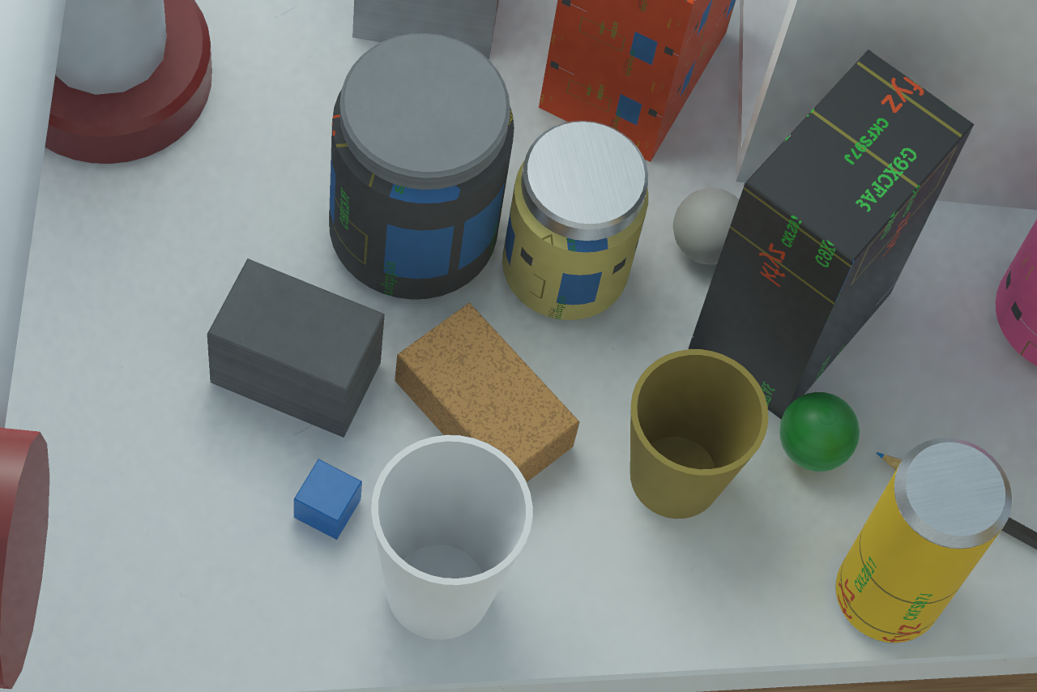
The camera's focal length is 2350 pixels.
In the actual world, the cup at (693, 430) is how far from the block at (295, 347)?
=> 20.4 cm.
Where along the depth axis is the block at (295, 347), counting from the camera?
=> 112.9 cm.
depth from camera for the cube at (327, 499)
=> 112.9 cm.
How far away does the cup at (693, 430) sit from the point where this was shot?
=> 117.6 cm.
The surface at (689, 104) further away than the surface at (780, 278)? (yes/no)
=> Yes.
